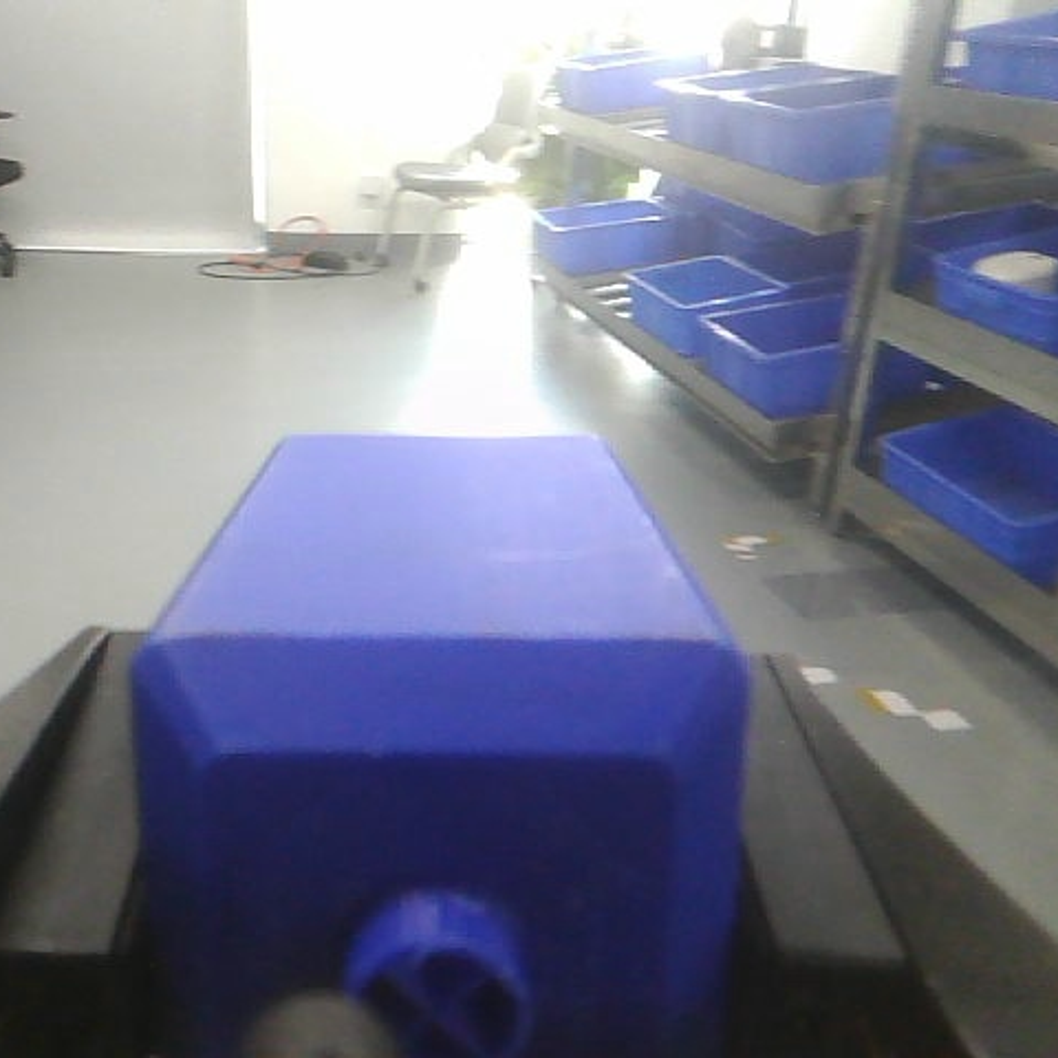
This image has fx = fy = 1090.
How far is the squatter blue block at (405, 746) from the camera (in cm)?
7.6
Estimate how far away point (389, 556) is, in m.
0.092
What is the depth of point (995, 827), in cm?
159.7
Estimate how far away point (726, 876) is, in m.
0.075
